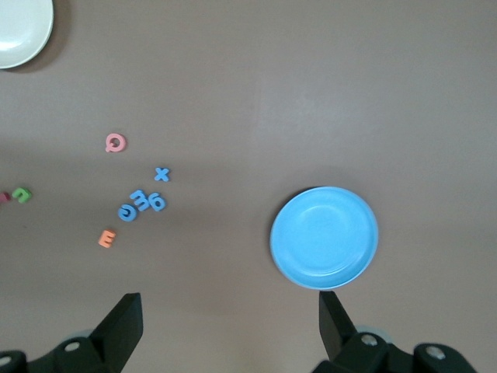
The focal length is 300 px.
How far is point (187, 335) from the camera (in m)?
0.609
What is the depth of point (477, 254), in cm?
58.8
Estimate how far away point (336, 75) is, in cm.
53.4
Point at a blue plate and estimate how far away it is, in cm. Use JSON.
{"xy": [324, 229], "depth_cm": 57.5}
